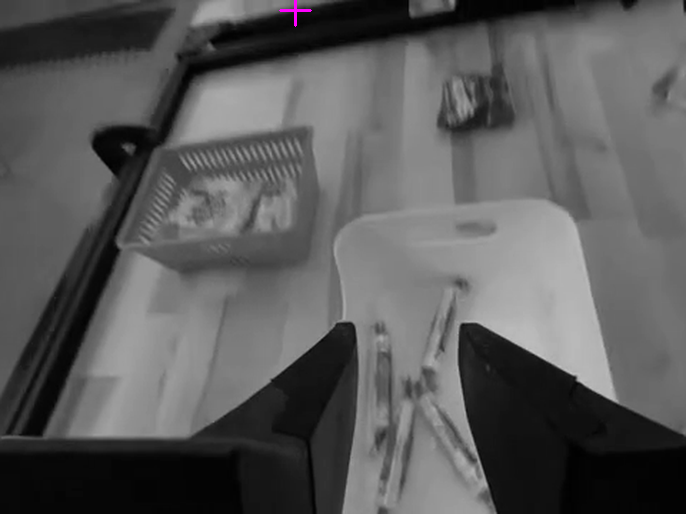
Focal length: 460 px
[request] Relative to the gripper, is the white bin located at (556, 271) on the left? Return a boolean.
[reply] false
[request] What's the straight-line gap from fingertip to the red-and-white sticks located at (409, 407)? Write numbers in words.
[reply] one hundred ninety-six millimetres
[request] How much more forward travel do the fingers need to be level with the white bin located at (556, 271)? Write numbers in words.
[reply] one hundred sixty-eight millimetres
